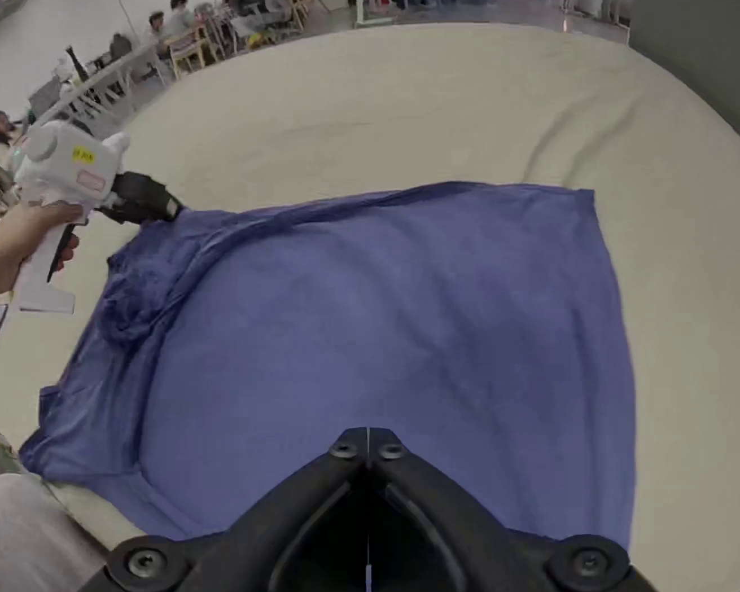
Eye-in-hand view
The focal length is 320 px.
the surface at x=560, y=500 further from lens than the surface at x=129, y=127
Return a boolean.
False
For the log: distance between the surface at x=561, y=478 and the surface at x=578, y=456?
Looks like 1.9 cm.
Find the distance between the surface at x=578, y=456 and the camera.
17.3 cm or so.
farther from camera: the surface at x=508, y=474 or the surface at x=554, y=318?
The surface at x=554, y=318, it's more distant.
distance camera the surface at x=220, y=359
I'd estimate 25.8 cm.
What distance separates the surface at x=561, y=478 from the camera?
Its depth is about 16.8 cm.
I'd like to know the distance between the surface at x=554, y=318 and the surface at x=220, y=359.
I get 28.2 cm.
